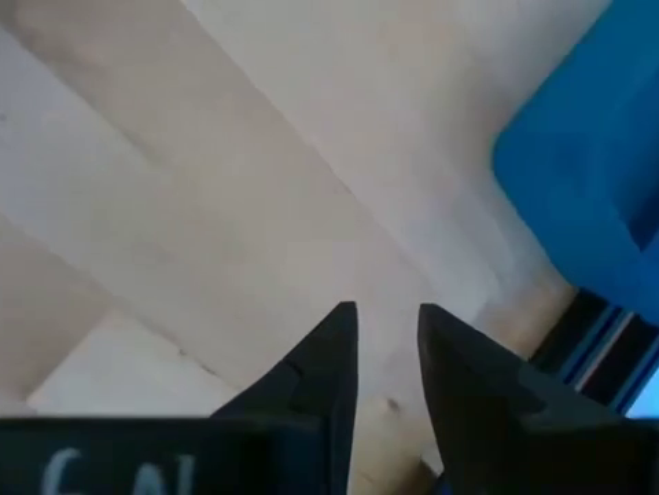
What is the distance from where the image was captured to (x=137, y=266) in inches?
6.65

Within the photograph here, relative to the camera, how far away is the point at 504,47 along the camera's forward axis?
20.7cm

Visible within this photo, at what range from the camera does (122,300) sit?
16.9cm

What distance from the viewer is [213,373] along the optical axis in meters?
0.19

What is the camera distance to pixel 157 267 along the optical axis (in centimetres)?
17.1

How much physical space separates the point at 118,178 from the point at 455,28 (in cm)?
15.4

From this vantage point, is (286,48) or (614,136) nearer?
(286,48)

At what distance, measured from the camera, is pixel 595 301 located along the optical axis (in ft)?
0.80

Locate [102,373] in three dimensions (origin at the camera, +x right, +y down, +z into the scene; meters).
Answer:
(-0.085, 0.047, 0.171)

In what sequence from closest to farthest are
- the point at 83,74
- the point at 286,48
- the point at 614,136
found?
the point at 83,74
the point at 286,48
the point at 614,136

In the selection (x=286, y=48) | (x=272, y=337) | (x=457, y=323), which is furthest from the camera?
(x=272, y=337)

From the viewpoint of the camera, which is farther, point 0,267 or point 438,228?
point 438,228

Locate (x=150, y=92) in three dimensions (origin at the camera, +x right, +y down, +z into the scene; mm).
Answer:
(-63, -54, 159)

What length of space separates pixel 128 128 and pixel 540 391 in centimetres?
15.3

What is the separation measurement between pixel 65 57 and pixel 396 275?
0.500 ft

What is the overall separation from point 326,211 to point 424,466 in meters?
0.15

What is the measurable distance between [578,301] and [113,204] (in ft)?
0.80

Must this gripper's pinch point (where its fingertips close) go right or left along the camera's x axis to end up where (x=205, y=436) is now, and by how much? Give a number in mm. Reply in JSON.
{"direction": "left", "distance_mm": 26}

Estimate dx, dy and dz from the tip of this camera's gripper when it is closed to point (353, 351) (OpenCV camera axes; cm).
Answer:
(-1.2, 0.1, -2.6)

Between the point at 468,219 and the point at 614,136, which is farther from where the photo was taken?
the point at 614,136

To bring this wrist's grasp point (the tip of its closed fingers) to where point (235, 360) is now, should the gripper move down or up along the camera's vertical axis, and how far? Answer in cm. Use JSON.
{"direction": "down", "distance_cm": 2.9}

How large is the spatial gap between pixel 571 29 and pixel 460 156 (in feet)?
0.30

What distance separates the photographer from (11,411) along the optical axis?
0.535ft

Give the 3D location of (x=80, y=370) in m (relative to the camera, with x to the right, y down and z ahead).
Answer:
(-0.092, 0.045, 0.168)

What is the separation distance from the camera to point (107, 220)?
6.39 inches

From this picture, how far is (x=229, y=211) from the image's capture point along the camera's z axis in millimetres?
177

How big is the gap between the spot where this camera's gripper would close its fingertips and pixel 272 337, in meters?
0.10
